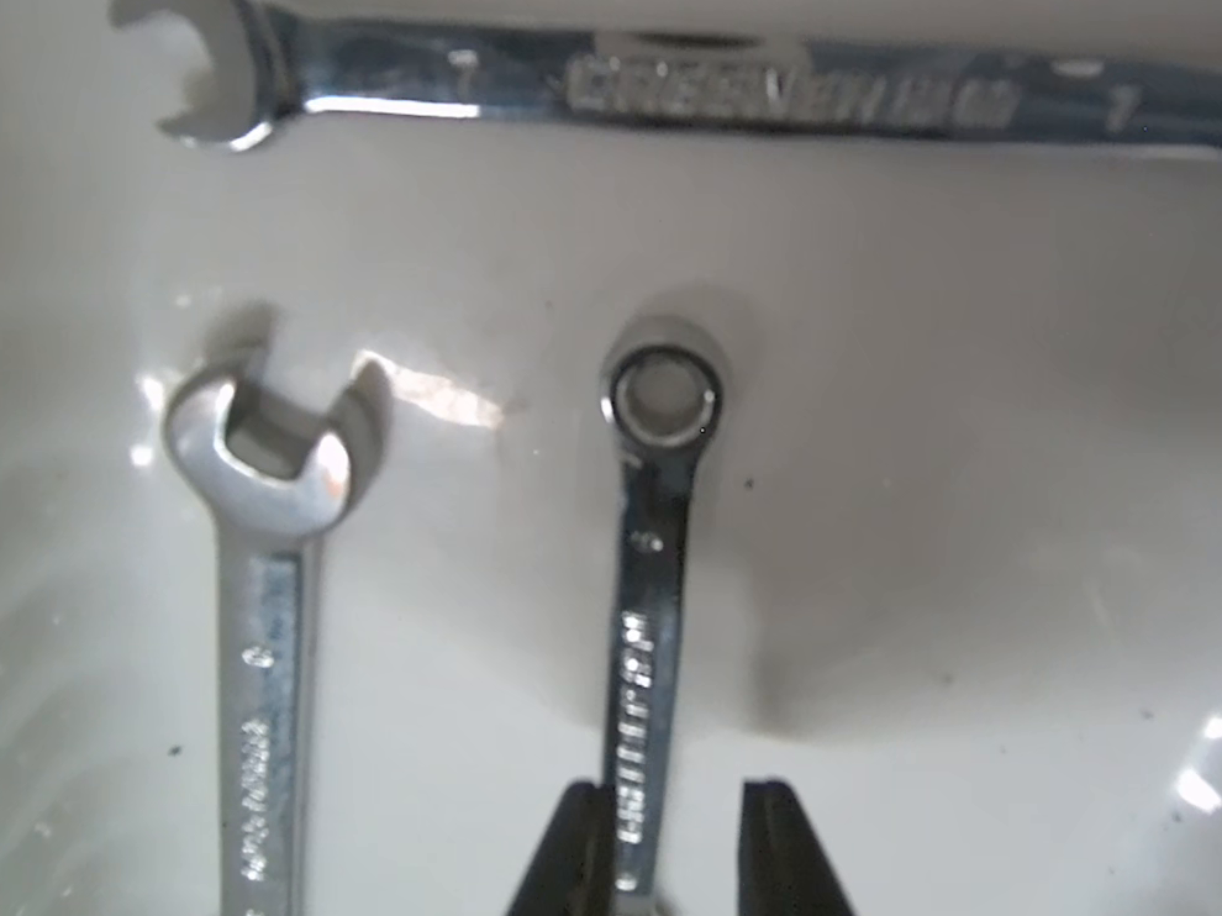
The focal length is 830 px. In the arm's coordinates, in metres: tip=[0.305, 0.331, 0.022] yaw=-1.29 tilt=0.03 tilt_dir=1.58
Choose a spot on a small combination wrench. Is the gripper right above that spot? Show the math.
Small combination wrench: pixel (649, 593)
Spot straight below the gripper: (660, 748)
Gap right in the image ≈ -0.002 m
Gap up in the image ≈ 0.022 m
Image right, in the arm's axes = (cos(yaw), sin(yaw)) = (cos(-1.29), sin(-1.29)) = (0.277, -0.961)
Image up, in the arm's axes = (-sin(yaw), cos(yaw)) = (0.961, 0.277)
Move = gap right * image right + gap up * image up = -0.002 * (0.277, -0.961) + 0.022 * (0.961, 0.277) = (0.021, 0.008) m
New position = tip + move = (0.305, 0.331) + (0.021, 0.008) = (0.326, 0.339) m
Distance to move = sqrt(0.021^2 + 0.008^2) = 0.022 m
Lined up (within 0.02 m)? 0.022 >= 0.02, so no
